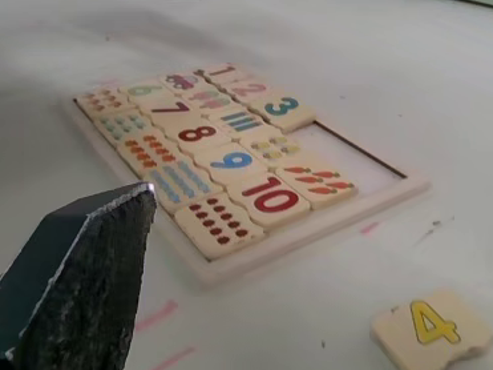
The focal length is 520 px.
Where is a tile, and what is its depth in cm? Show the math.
Pixel: (424, 334)
Edges: (413, 299), (448, 365)
Span in the image = sqrt((448 - 413)^2 + (365 - 299)^2) = 75 px
Actual span ≈ 2.7 cm
Distance = focal length * actual span / span in the image = 520 * 2.7 / 75 = 18.7 cm
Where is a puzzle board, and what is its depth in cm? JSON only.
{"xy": [255, 179], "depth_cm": 25.4}
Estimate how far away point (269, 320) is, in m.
0.185
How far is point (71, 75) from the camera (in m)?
0.374
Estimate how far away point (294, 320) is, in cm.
18.5
